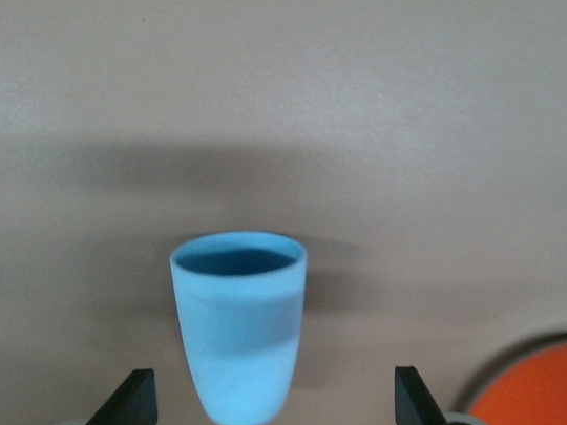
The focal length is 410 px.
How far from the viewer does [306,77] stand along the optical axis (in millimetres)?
252

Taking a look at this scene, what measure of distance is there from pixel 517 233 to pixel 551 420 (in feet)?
0.37

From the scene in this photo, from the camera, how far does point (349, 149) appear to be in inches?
10.18

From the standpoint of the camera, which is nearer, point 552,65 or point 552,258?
point 552,65

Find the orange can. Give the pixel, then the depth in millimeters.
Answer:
(559, 383), 235 millimeters

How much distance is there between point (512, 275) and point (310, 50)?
7.88 inches

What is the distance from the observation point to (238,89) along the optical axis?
0.836 feet

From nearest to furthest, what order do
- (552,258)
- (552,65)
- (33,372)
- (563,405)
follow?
(563,405) → (552,65) → (552,258) → (33,372)

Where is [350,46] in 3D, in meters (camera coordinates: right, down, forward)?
(0.041, -0.101, 0.248)

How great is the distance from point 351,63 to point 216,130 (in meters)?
0.09

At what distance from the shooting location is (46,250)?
0.28m

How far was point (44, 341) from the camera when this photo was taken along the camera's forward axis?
0.29m

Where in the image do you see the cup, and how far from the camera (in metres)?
(239, 326), 0.215 metres

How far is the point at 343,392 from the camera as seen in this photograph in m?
0.29

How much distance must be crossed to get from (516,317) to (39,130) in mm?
341

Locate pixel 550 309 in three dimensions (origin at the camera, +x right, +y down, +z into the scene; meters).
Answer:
(0.187, 0.067, 0.271)

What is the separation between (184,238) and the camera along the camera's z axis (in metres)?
0.27

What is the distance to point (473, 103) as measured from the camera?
0.822 feet

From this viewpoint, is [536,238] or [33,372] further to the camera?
[33,372]
